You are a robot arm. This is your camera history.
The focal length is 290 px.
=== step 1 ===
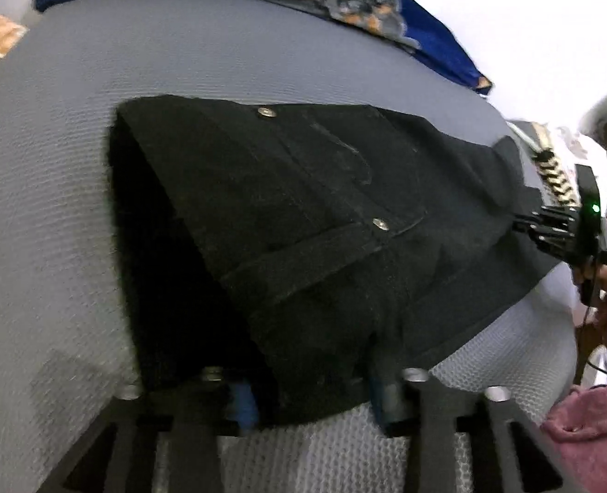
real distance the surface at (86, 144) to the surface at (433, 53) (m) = 0.660
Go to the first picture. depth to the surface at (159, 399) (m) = 0.067
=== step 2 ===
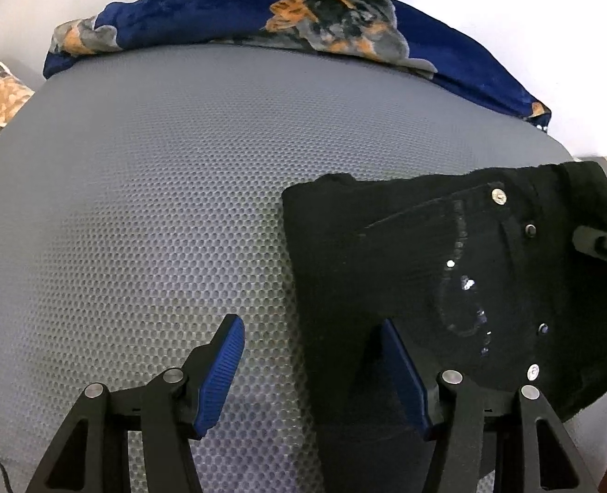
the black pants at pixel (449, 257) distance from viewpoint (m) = 0.142
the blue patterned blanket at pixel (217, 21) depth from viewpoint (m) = 0.305
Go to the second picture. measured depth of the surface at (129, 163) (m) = 0.204
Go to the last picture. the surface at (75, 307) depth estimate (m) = 0.135
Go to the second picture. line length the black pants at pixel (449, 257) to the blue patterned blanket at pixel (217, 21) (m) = 0.424
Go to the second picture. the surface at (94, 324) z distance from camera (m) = 0.133
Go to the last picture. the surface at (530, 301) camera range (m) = 0.125
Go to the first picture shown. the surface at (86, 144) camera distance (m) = 0.136
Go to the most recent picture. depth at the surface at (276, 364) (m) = 0.145
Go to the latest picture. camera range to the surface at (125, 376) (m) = 0.123
